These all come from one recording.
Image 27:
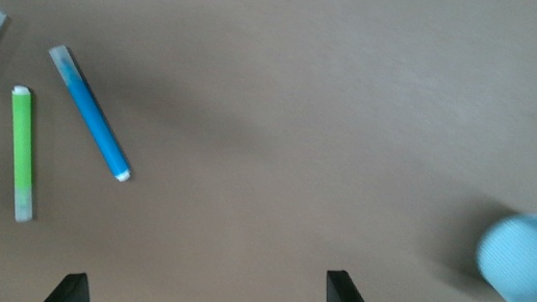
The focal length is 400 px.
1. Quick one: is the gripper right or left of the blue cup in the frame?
left
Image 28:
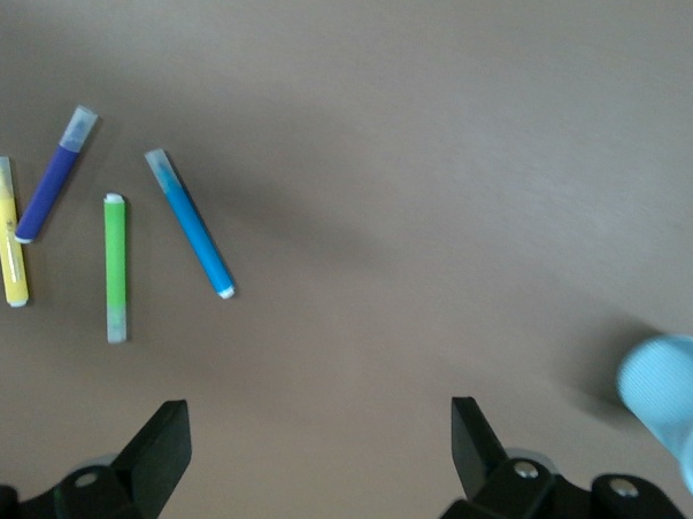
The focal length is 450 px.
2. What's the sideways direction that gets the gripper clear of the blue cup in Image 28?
left
